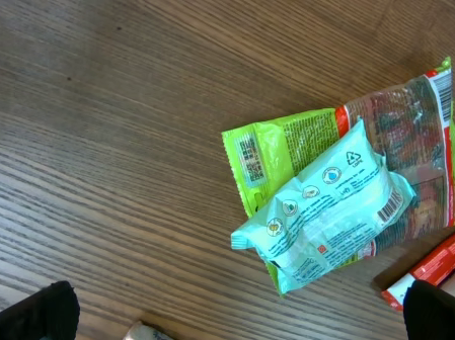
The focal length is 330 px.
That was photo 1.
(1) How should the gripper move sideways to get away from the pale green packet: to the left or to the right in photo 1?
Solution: left
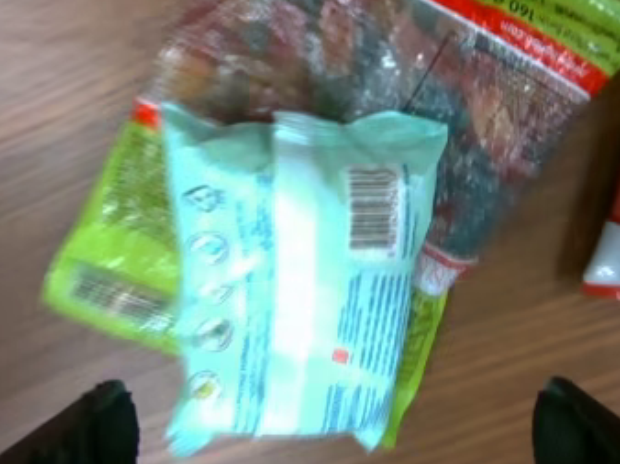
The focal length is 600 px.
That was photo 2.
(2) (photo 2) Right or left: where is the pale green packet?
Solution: left
